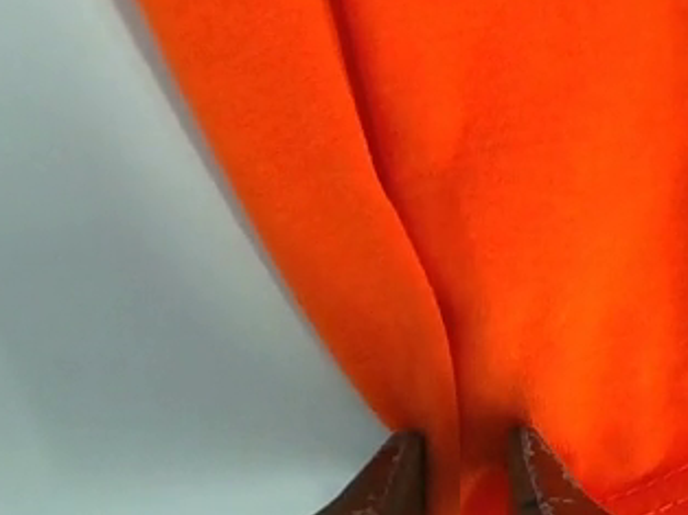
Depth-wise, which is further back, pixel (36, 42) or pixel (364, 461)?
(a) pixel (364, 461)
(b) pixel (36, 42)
a
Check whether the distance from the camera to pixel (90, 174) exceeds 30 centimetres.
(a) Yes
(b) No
b
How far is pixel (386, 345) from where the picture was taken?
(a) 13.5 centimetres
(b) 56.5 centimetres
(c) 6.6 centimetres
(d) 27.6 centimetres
a
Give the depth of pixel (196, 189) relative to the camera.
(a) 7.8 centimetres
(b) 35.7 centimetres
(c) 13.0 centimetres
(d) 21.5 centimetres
c
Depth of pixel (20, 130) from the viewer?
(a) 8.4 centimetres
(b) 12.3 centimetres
b
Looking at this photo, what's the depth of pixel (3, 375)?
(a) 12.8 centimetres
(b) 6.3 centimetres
a
